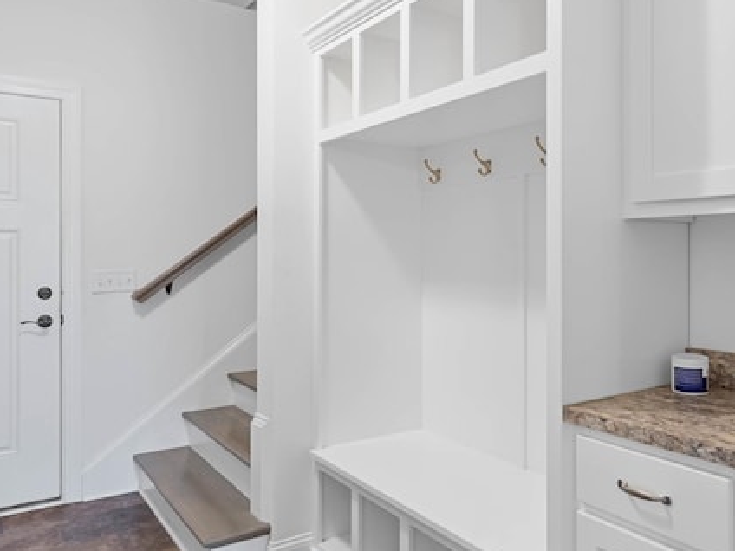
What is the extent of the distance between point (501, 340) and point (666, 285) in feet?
2.25

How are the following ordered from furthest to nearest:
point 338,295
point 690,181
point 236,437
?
point 236,437
point 338,295
point 690,181

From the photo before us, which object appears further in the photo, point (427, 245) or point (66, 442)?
point (66, 442)

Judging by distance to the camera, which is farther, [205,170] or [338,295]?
[205,170]

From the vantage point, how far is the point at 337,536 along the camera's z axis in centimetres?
250

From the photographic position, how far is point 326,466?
237 cm

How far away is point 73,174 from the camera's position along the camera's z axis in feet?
10.8

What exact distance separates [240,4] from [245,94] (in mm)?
489

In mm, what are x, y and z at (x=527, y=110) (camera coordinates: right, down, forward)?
(472, -486, 1841)

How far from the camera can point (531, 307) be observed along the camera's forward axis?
2074mm

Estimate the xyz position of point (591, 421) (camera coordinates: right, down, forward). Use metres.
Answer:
(0.50, 0.33, 1.39)

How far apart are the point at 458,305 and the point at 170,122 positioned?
2028 mm

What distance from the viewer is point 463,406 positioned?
2379 millimetres

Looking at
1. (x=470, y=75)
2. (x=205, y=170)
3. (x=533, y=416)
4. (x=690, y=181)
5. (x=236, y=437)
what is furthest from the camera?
(x=205, y=170)

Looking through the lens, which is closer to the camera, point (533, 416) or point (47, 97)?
point (533, 416)

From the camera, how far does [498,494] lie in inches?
76.2

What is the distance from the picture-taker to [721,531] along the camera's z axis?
3.71 ft

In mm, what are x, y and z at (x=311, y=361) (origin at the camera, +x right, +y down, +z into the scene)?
(-213, 334, 2524)

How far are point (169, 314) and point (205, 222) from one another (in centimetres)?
54

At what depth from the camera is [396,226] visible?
258cm

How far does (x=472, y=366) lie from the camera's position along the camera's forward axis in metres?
2.33

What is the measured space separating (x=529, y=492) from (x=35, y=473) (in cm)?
246

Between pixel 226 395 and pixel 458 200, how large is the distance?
6.42 feet
